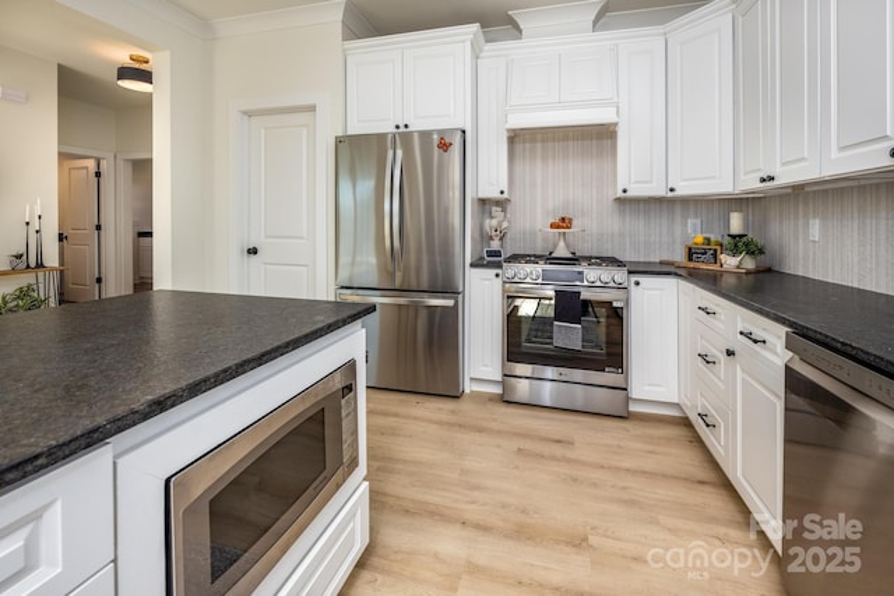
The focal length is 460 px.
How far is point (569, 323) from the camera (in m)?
2.938
